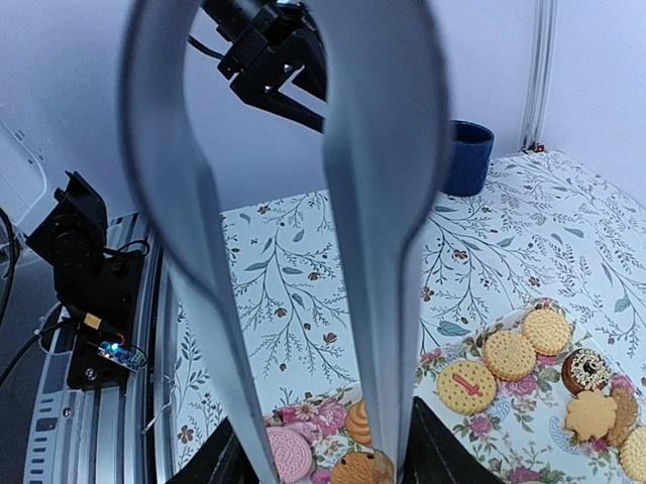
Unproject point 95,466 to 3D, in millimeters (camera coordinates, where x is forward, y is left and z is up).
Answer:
(196, 189, -187)

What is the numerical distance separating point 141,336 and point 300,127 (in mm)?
361

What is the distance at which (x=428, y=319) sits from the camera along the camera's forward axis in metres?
0.30

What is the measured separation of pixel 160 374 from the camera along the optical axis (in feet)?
0.91

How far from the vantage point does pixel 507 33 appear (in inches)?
19.12

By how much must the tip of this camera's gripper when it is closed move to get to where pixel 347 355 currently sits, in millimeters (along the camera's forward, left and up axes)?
(188, -19, -46)

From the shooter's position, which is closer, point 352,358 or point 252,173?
point 352,358

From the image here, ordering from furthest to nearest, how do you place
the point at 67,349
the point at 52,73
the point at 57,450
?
the point at 52,73
the point at 67,349
the point at 57,450

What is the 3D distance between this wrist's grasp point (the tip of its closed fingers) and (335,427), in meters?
0.16

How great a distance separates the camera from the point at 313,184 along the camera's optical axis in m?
0.56

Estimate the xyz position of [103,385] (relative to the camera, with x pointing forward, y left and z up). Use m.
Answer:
(0.256, 0.206, -0.136)

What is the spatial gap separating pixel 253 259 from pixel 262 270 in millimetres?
24

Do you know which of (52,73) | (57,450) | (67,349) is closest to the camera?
(57,450)

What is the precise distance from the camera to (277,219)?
0.45m

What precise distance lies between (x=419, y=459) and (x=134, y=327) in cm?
33.0

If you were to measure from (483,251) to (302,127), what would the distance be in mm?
314

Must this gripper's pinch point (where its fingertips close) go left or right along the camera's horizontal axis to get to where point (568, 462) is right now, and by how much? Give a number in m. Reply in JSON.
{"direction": "right", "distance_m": 0.178}

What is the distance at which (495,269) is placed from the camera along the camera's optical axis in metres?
0.34

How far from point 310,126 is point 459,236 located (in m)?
0.25

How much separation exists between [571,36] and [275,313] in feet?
2.23

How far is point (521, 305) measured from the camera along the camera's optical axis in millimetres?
299

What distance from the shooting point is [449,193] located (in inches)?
18.14

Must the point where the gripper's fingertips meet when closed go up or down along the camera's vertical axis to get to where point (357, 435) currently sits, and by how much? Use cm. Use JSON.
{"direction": "down", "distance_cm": 8.4}

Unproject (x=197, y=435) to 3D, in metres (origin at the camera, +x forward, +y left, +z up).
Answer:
(0.227, 0.100, -0.153)

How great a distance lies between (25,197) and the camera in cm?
20.6

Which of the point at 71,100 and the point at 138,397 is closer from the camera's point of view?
the point at 138,397

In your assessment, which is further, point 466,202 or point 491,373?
point 466,202
